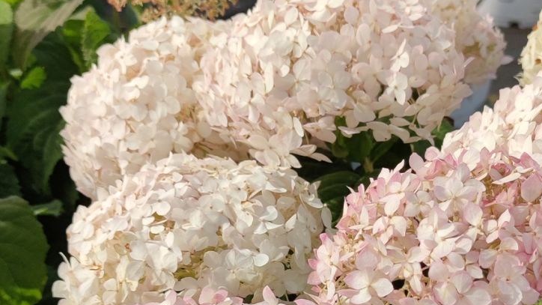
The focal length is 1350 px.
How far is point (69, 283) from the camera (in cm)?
74.5
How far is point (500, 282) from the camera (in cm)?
63.6
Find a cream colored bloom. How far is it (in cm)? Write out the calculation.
Pixel: (189, 237)
Opposite edges: (60, 271), (322, 204)
Apparent size = sqrt((322 - 60)^2 + (271 - 204)^2) = 270 px
True size ≈ 14.6 cm
Depth = focal length * true size / apparent size = 1350 * 14.6 / 270 = 73.0 cm
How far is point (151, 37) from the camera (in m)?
0.86
